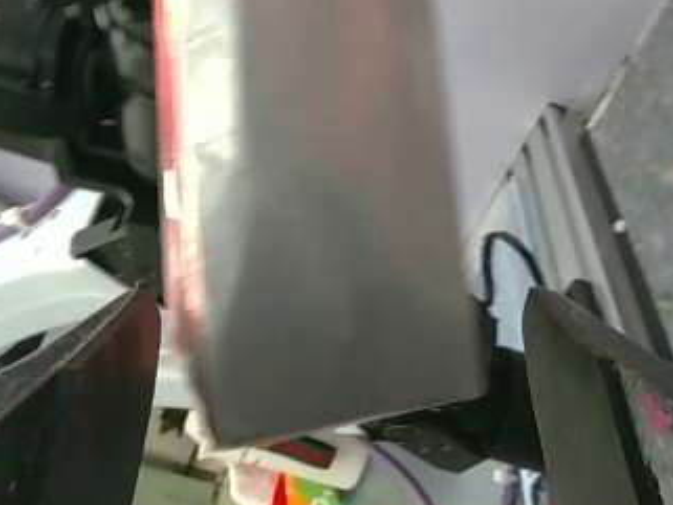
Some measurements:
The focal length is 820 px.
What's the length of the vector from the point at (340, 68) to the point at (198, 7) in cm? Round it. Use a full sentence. Taking depth into account, the point at (340, 68) and the point at (198, 7) are 2 cm apart.
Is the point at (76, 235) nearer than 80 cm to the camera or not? yes
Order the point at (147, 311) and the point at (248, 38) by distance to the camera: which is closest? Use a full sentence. Checking the point at (147, 311) against the point at (248, 38), the one with less depth is the point at (248, 38).
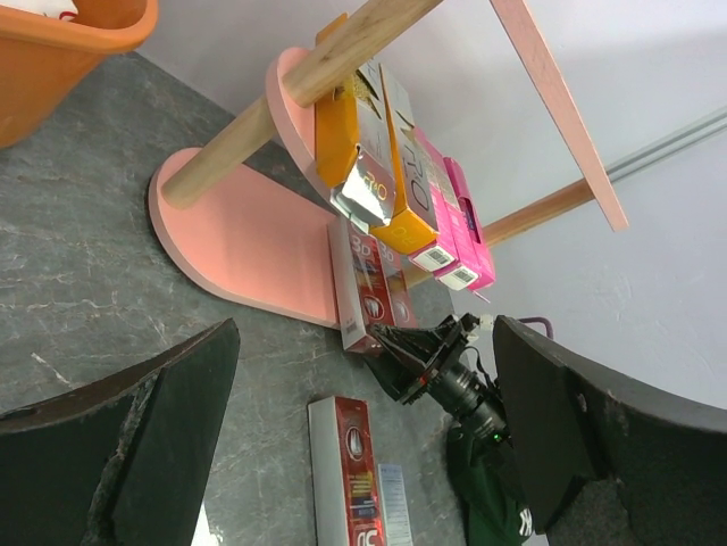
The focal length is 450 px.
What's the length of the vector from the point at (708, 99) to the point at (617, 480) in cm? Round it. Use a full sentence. Taking depth into account, the point at (708, 99) and the point at (617, 480) are 96 cm apart.
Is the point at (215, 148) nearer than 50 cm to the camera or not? yes
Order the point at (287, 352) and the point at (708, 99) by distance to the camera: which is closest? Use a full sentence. Checking the point at (287, 352) against the point at (708, 99), the one with less depth is the point at (287, 352).
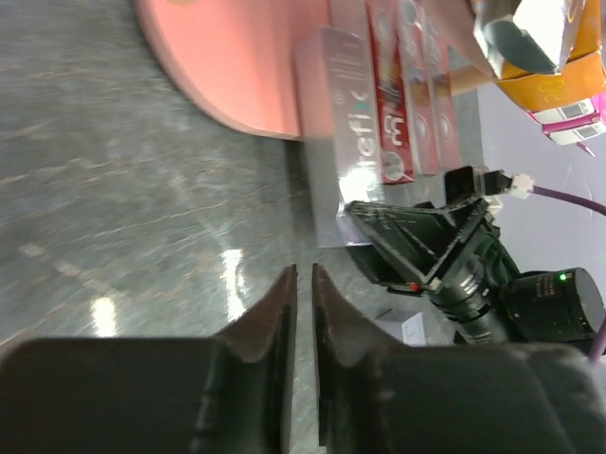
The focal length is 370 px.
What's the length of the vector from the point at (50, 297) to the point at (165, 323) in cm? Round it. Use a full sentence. Taking depth into account, the point at (50, 297) and the point at (165, 323) are 7 cm apart.
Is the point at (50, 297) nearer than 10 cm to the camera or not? no
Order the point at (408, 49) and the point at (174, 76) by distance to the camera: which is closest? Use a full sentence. Checking the point at (408, 49) against the point at (174, 76), the one with less depth is the point at (174, 76).
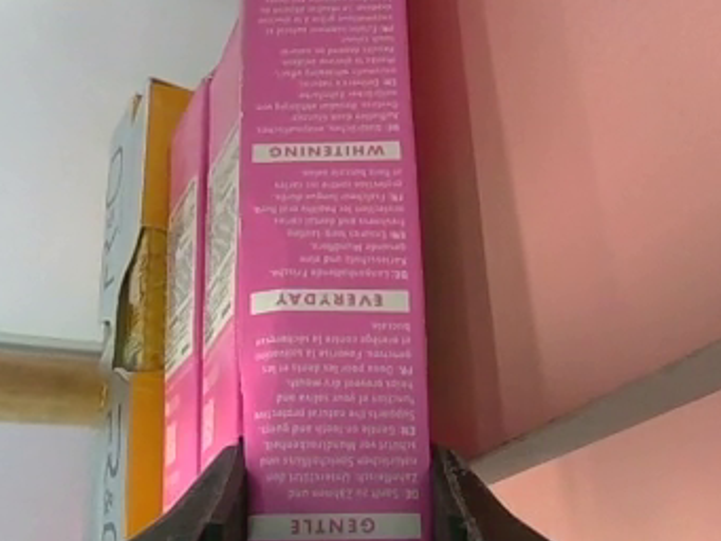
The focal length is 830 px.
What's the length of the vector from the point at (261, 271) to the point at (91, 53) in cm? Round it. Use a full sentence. Taking depth into account, the point at (261, 271) and the point at (91, 53) are 40 cm apart.
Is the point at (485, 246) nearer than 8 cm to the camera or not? no
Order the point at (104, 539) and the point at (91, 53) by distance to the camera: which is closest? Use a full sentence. Checking the point at (104, 539) against the point at (91, 53), the one with less depth is the point at (104, 539).
